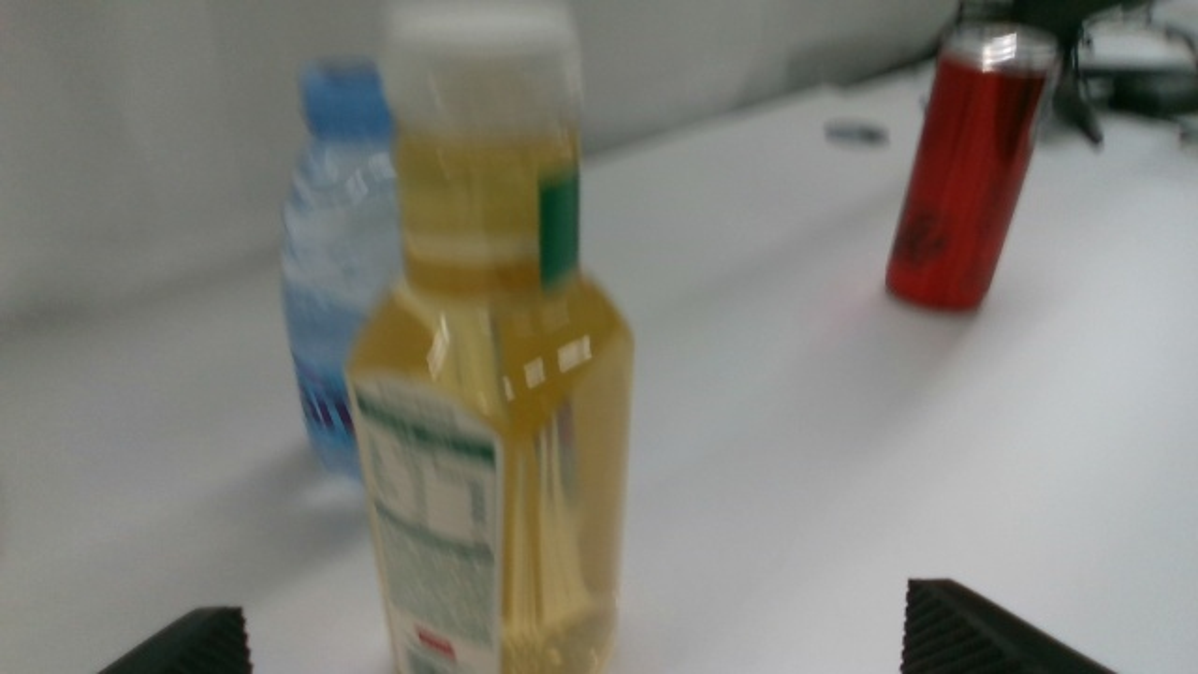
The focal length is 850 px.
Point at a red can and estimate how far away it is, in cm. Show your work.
Pixel: (996, 66)
Edge pixels: (917, 149), (1023, 180)
Size in pixels = √((1023 - 917)² + (180 - 149)²) = 110 px
Actual size ≈ 5.1 cm
Distance from the camera = focal length · actual size / size in pixels = 850 · 5.1 / 110 = 39.4 cm
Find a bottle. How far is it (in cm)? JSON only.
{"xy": [489, 371], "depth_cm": 16.5}
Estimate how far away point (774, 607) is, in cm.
27.6
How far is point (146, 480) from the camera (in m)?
0.33
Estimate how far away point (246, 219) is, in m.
0.46
